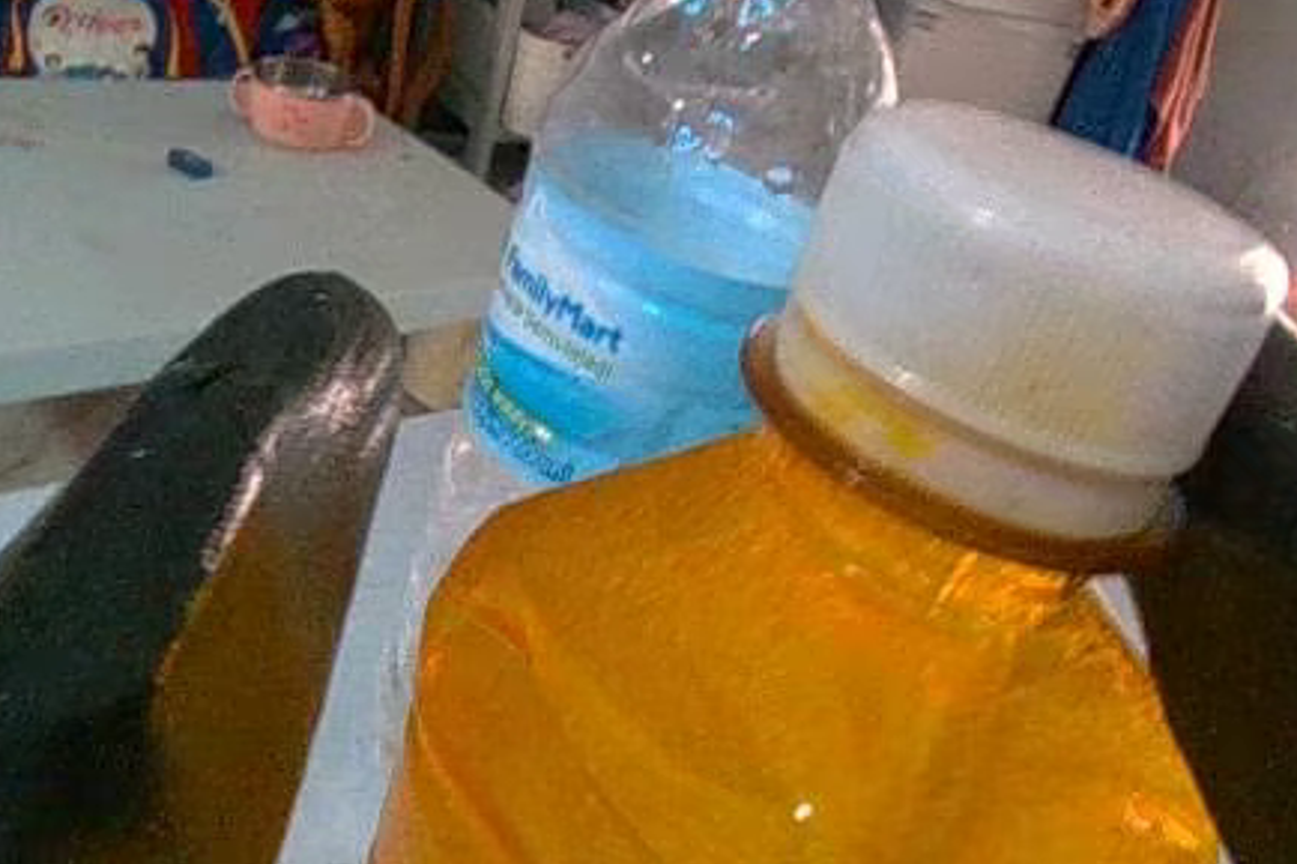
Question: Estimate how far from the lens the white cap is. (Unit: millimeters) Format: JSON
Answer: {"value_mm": 68}

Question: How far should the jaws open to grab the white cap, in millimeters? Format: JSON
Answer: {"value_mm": 27}

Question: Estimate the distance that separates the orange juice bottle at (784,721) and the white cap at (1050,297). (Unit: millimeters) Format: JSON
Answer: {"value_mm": 31}

